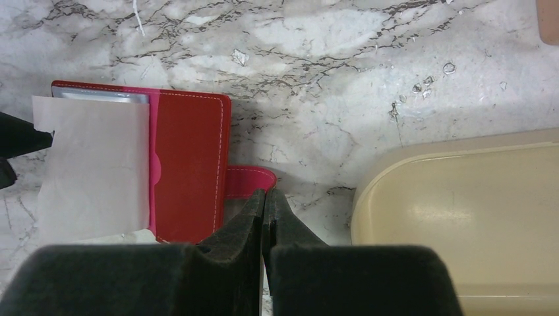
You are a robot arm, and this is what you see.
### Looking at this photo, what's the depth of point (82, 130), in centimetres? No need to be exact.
About 18cm.

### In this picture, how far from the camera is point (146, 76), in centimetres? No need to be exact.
About 20cm.

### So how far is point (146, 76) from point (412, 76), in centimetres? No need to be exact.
About 17cm.

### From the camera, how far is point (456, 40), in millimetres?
About 151mm.

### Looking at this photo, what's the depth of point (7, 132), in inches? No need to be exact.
About 7in.

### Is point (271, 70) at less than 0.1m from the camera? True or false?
False.

